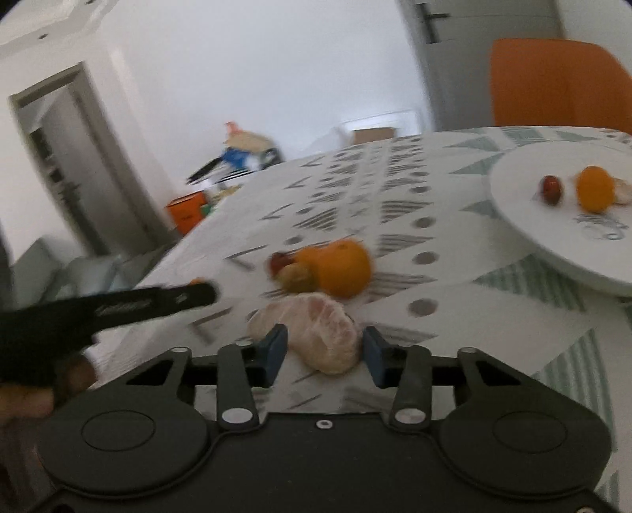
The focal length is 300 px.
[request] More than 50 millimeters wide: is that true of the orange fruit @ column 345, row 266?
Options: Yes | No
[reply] No
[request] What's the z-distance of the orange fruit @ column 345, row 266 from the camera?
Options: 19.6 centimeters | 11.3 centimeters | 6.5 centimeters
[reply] 19.6 centimeters
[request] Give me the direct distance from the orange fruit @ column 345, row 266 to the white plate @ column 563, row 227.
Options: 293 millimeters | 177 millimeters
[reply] 177 millimeters
